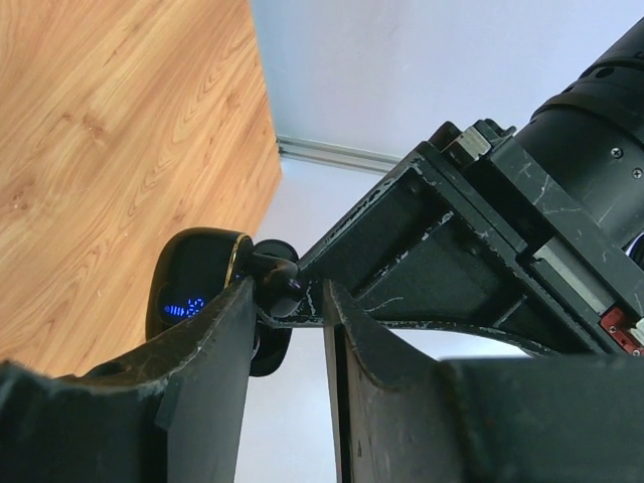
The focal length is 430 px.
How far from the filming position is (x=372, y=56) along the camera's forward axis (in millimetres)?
678

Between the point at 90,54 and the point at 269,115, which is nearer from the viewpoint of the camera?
the point at 90,54

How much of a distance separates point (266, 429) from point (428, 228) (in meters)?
0.564

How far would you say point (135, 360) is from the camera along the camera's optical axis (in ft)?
0.259

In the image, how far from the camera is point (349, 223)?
0.155 metres

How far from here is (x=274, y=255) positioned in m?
0.162

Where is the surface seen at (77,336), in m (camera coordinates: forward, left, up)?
(0.403, 0.234, -0.091)

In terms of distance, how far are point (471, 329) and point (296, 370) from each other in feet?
1.818

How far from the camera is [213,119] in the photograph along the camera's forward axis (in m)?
0.562

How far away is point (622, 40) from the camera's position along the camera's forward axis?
169 mm

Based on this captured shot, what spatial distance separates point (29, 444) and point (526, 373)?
43mm

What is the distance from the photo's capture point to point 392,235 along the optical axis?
0.512 feet

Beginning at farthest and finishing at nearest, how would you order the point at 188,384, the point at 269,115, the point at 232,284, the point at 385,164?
the point at 385,164 → the point at 269,115 → the point at 232,284 → the point at 188,384

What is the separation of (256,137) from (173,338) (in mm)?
650

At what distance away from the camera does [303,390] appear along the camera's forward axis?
0.652 metres

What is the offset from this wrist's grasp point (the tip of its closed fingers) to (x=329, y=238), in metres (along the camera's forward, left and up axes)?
(0.008, -0.014, 0.018)

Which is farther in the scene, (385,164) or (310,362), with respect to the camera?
(385,164)

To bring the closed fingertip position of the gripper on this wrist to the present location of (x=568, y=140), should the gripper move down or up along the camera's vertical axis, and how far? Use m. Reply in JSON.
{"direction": "up", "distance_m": 0.052}

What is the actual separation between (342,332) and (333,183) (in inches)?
30.29

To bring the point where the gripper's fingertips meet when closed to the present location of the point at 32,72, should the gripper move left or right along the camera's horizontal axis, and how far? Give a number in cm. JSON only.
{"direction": "left", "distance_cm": 19.5}

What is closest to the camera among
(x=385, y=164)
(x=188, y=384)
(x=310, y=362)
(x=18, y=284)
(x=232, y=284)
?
(x=188, y=384)

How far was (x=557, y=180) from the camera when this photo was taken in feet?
0.480

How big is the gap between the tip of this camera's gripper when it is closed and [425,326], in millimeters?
49

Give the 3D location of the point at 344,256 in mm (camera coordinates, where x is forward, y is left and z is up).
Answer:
(158, -8, -5)

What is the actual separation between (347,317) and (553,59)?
2.121 feet

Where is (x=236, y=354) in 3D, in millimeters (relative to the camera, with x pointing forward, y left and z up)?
(116, 23, -31)

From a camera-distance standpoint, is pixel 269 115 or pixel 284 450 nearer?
pixel 284 450
